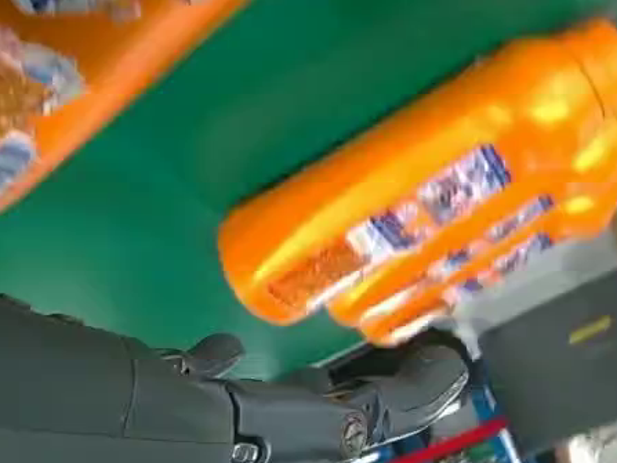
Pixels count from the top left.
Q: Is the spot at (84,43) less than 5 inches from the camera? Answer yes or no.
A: No.
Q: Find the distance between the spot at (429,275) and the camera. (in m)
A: 0.43
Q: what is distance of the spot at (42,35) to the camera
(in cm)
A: 16
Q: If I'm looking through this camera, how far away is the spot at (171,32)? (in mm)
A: 173
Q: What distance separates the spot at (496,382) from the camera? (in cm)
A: 94
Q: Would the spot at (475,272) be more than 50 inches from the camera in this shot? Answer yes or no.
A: No.
